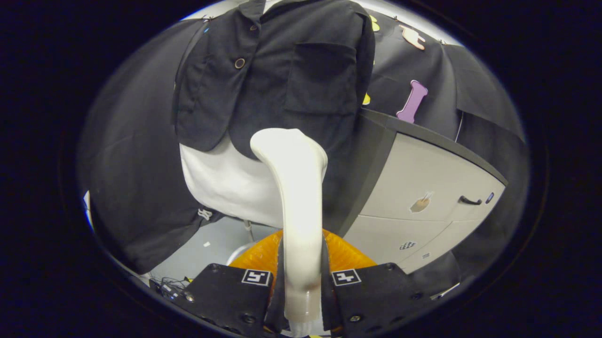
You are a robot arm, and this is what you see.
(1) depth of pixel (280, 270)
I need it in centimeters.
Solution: 7.1 centimeters
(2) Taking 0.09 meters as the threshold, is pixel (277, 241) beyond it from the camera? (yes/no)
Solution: yes
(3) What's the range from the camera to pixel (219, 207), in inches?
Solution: 12.3 inches
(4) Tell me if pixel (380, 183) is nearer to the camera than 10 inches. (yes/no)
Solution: yes
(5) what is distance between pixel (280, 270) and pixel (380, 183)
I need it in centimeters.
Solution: 16.3 centimeters
